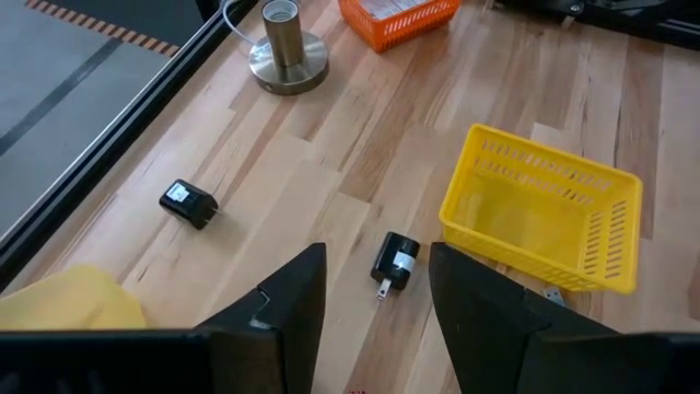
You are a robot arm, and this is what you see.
Direction to move the gripper sideways, toward the small yellow bin at (540,211): right.
The gripper lines up with the white sticker at (178,193) by moving to the left.
